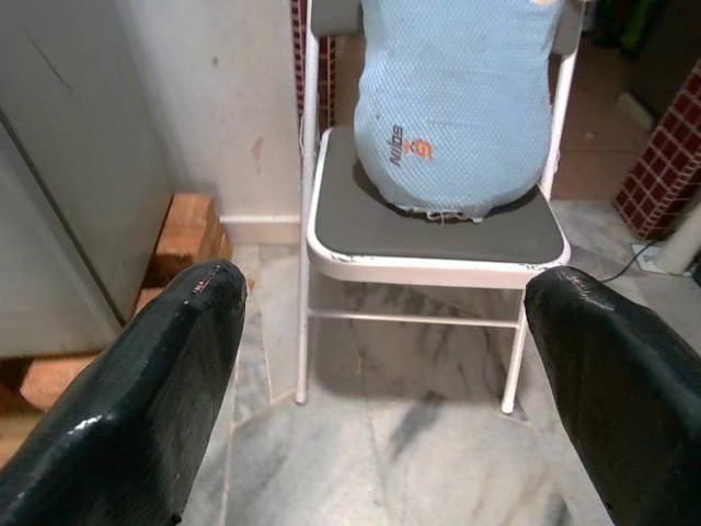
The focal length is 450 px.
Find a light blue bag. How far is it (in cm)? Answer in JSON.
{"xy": [456, 104], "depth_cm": 62.4}
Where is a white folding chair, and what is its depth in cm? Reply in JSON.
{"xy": [427, 236], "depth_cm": 62.2}
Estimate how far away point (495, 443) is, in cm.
82.9
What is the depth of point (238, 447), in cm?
80.5
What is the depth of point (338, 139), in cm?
79.8
